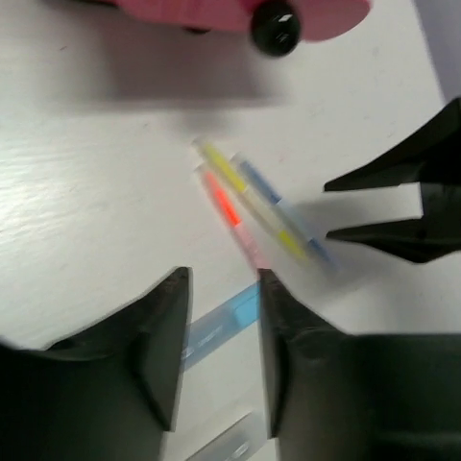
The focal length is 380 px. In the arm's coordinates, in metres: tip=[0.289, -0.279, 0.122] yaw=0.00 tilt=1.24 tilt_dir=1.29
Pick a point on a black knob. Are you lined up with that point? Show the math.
Black knob: at (275, 24)
Going straight down, the gripper lands at: (118, 295)
Offset right in the image ≈ 0.034 m
Offset up in the image ≈ 0.142 m
Image right, in the arm's axes = (cos(yaw), sin(yaw)) = (cos(0.00), sin(0.00)) = (1.000, 0.000)
Image up, in the arm's axes = (-sin(yaw), cos(yaw)) = (0.000, 1.000)
Move = offset right × image right + offset up × image up = 0.034 × (1.000, 0.000) + 0.142 × (0.000, 1.000) = (0.034, 0.142) m
Target = tip + move = (0.289, -0.279) + (0.034, 0.142) = (0.323, -0.137) m
Distance to move = √(0.034² + 0.142²) = 0.146 m
Lined up (within 0.02 m)? 0.146 ≥ 0.02, so no
